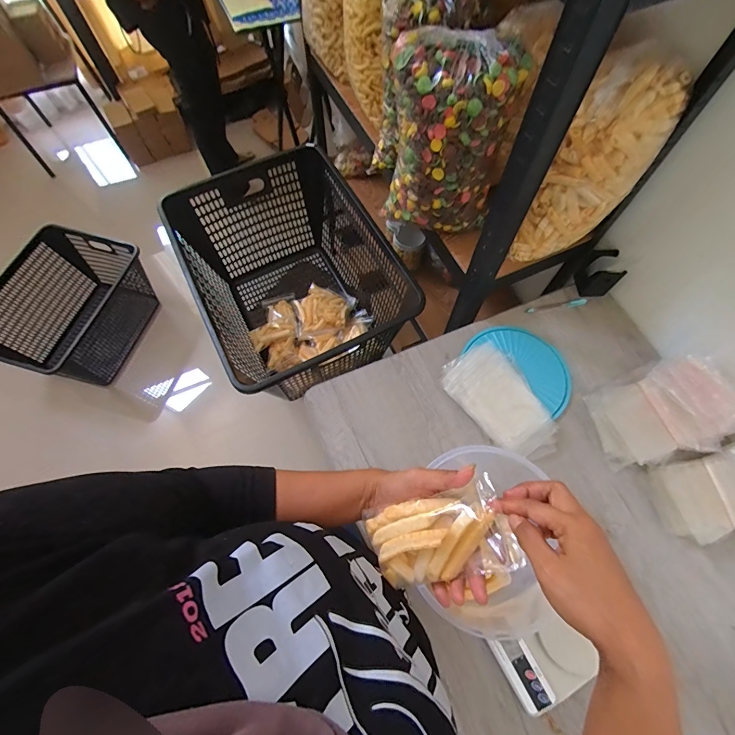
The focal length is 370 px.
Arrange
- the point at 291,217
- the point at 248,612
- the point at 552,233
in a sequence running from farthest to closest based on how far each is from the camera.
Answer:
1. the point at 291,217
2. the point at 552,233
3. the point at 248,612

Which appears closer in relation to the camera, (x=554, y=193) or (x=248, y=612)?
(x=248, y=612)

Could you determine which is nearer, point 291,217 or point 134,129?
point 291,217

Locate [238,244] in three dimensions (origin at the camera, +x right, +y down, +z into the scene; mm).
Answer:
(-380, -363, 1099)

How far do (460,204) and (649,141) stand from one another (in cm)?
27.2

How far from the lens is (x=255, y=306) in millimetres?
1166

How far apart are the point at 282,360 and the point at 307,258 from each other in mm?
396

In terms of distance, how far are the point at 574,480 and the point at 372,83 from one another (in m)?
0.88

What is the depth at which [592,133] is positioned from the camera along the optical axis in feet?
1.70

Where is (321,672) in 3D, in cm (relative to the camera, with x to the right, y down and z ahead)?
(-2.8, 19.0, 23.2)

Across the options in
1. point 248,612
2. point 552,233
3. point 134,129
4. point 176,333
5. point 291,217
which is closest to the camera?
point 248,612

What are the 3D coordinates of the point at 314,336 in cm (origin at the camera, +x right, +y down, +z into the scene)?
(-14.2, -8.3, 99.9)

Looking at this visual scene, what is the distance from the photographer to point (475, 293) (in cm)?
74.2

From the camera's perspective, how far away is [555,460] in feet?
2.17

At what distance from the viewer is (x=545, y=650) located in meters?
0.54

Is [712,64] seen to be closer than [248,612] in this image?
No

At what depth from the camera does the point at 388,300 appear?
1.04 meters

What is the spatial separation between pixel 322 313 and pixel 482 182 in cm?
52.6

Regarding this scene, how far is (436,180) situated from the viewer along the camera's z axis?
2.022 feet

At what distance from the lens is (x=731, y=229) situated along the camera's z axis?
586 mm

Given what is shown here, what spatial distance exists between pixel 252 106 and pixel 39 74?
3.172 ft

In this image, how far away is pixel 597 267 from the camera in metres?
0.75

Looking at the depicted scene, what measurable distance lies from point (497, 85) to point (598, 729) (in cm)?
67.4
